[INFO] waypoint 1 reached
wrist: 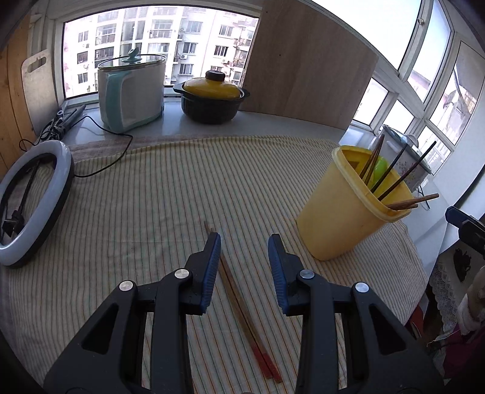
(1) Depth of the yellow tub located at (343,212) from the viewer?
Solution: 19.1 cm.
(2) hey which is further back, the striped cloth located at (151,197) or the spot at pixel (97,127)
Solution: The spot at pixel (97,127).
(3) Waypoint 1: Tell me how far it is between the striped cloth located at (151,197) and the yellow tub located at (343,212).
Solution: 25.7 cm.
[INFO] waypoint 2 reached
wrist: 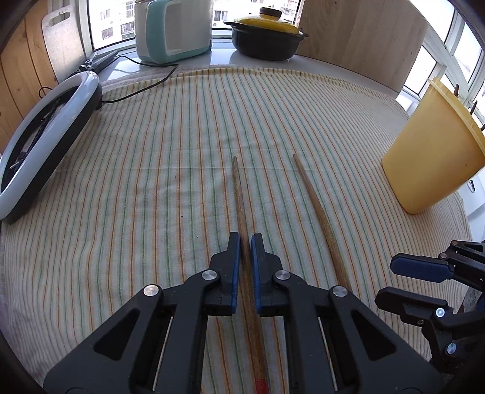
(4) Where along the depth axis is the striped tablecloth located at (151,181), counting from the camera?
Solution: 14.2 cm.
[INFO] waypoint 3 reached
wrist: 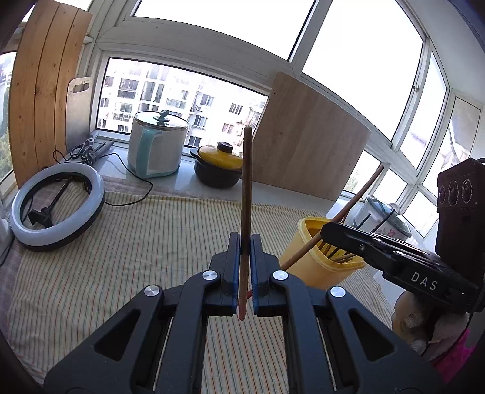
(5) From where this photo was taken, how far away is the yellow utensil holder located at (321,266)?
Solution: 23.7 cm.
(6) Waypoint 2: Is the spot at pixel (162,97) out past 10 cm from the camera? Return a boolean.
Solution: True
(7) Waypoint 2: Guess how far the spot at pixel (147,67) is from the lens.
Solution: 26.7 cm.
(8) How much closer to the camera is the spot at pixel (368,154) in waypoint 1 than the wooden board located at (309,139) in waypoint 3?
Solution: 43.4 cm.
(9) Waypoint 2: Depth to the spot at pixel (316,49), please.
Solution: 39.0 cm.
